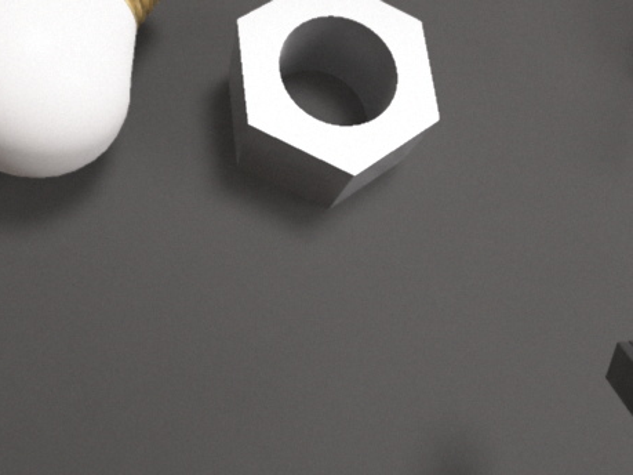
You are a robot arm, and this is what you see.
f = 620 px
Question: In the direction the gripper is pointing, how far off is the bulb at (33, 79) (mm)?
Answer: Close to 25 mm.

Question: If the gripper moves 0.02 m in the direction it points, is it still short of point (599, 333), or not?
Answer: Yes

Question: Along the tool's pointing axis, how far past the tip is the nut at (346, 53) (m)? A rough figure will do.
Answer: 0.07 m from the fingertips.

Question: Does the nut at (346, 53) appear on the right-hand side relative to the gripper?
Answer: Yes

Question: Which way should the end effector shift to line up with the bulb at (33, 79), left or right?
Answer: Left.

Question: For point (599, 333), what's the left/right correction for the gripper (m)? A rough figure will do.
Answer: Close to 0.07 m to the right.

